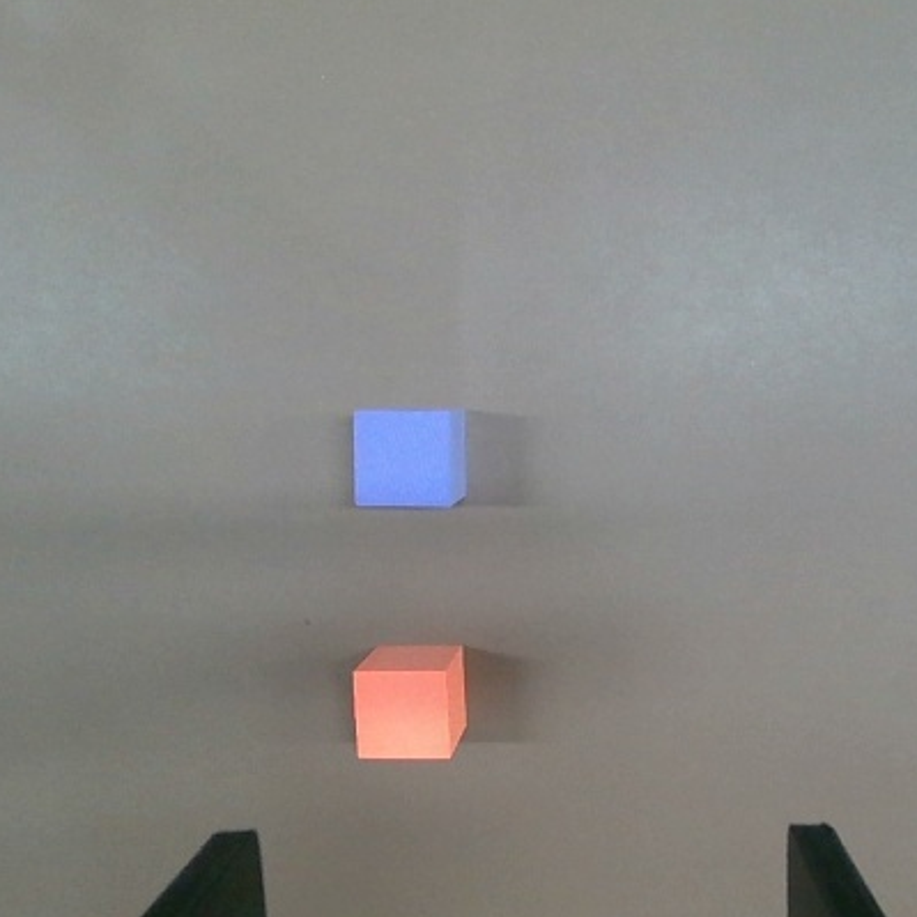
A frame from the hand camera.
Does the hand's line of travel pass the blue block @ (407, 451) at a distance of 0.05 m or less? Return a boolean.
false

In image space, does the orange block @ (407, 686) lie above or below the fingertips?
above

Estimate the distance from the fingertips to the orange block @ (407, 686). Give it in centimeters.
42.8 cm

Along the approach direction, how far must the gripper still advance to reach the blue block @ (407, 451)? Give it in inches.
15.6 in

